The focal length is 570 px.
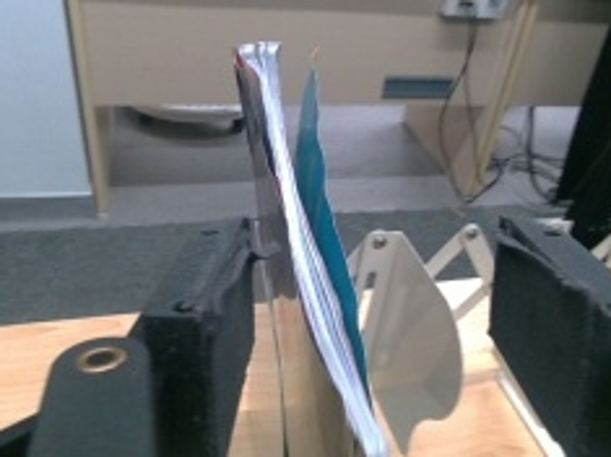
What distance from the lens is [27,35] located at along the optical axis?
4.254ft

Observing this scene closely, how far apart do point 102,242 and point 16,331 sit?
1.12 meters

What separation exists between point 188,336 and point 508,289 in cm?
5.4

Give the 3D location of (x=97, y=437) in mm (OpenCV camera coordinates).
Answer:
(-21, 21, 56)

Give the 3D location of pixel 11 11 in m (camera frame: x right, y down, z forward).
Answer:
(-0.654, -0.484, 1.260)

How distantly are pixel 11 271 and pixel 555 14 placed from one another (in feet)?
5.30

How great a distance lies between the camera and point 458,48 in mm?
1574

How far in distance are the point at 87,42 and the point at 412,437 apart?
4.154ft

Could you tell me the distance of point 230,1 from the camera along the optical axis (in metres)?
1.36

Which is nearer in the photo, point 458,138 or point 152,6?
point 152,6

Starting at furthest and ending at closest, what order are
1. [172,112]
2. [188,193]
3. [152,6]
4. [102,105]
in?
1. [172,112]
2. [188,193]
3. [102,105]
4. [152,6]

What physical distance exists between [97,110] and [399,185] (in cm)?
98.1

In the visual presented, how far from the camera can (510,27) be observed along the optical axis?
1.56 m

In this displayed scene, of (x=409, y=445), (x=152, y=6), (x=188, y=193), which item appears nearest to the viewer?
(x=409, y=445)

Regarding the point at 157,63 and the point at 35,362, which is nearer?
the point at 35,362

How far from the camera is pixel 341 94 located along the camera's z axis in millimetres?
1591

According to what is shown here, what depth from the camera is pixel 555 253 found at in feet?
0.28

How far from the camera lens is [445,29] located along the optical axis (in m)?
1.53

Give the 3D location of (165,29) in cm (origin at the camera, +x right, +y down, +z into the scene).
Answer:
(-34.1, -48.4, 137.6)

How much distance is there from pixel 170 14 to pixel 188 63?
0.13 metres

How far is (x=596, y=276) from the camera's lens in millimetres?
79

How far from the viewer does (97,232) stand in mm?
1573

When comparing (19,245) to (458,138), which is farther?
(458,138)
